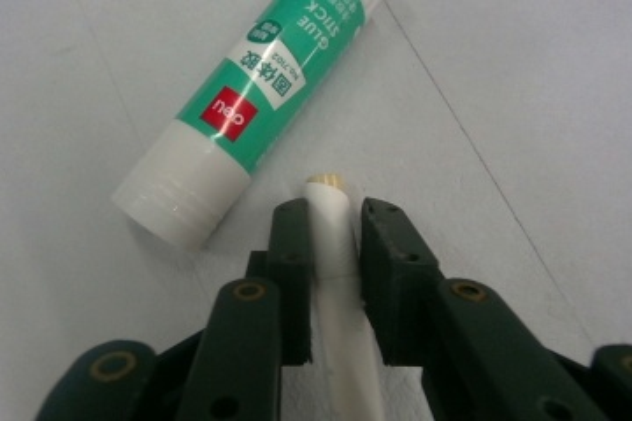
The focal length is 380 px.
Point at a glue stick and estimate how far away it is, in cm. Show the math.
Position in the image: (186, 181)
Endpoints: (211, 74), (281, 130)
Span in the image = √((281 - 211)² + (130 - 74)²) = 90 px
Actual span ≈ 2.2 cm
Depth = focal length · actual span / span in the image = 380 · 2.2 / 90 = 9.3 cm
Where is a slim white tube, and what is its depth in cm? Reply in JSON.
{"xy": [350, 355], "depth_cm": 8.6}
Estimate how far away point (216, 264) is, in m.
0.110
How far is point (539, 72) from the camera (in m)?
0.122
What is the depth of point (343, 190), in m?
0.106
